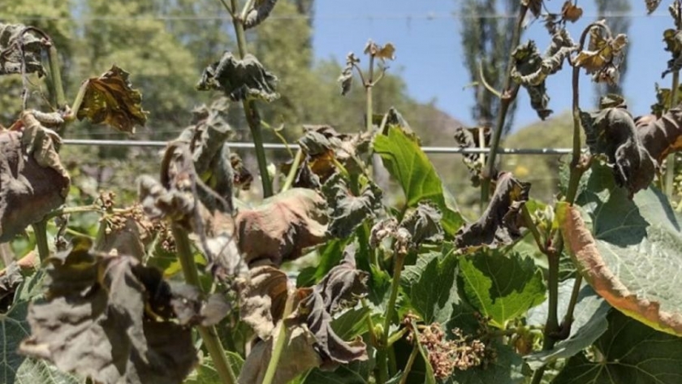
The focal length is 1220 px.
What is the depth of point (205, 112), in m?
0.865
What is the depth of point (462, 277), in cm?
118.9
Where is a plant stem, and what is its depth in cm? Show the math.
Position in the image: (502, 113)
Edge pixels: (482, 205), (523, 4)
Span in the image = √((523 - 482)² + (205 - 4)²) = 205 px
Physical span ≈ 22.1 cm
Distance from the camera = focal length · physical span / span in the image = 1220 · 22.1 / 205 = 131.5 cm
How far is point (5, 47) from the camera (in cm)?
114.9
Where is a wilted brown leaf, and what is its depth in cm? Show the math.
Position in the image: (282, 226)
Edge pixels: (239, 248), (325, 204)
Span in the image = √((325 - 239)² + (248 - 204)²) = 97 px
Physical span ≈ 8.8 cm
Distance from the camera = focal length · physical span / span in the image = 1220 · 8.8 / 97 = 110.7 cm
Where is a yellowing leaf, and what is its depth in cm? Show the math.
Position in the image: (113, 101)
Edge pixels: (84, 83), (145, 122)
Span in the image = √((145 - 84)² + (122 - 83)²) = 72 px
Physical span ≈ 7.2 cm
Distance from the camera = focal length · physical span / span in the image = 1220 · 7.2 / 72 = 122.0 cm
